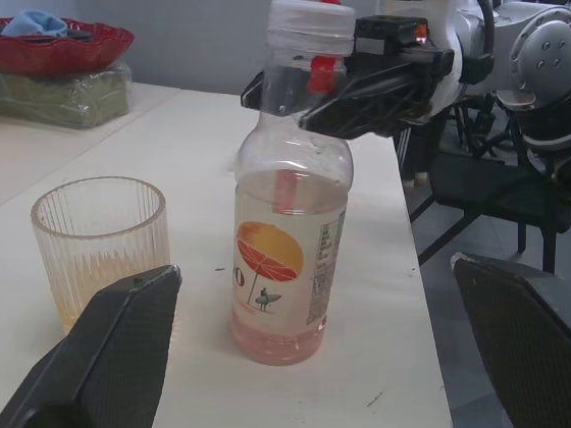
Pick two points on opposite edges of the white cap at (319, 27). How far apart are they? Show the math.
Physical size ≈ 3.7 cm
Opposite edges: (269, 22), (354, 31)
Size in the image = √((354 - 269)² + (31 - 22)²) = 85 px
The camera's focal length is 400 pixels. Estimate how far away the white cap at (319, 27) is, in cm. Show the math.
Depth = focal length × physical size / size in the image = 400 × 3.7 / 85 = 17.4 cm
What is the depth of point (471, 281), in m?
0.092
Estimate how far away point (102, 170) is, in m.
0.475
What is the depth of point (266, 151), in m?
0.195
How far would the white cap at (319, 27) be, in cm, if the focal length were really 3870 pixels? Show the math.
Depth = focal length × physical size / size in the image = 3870 × 3.7 / 85 = 168.5 cm
